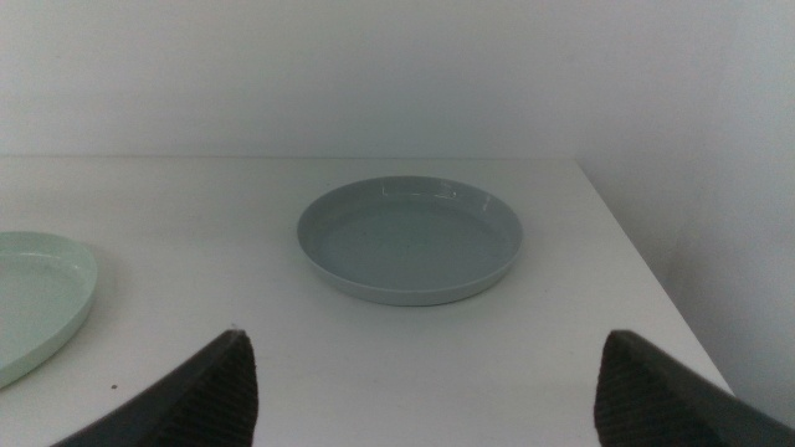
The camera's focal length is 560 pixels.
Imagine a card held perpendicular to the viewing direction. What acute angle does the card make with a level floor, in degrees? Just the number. 60
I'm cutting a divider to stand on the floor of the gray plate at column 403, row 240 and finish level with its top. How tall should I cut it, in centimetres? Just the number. 1.7
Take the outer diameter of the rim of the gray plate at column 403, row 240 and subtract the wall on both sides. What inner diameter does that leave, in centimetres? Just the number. 17.4
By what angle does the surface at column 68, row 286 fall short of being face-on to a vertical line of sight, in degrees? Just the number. 2
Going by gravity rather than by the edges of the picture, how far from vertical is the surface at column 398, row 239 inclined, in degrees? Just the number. 88
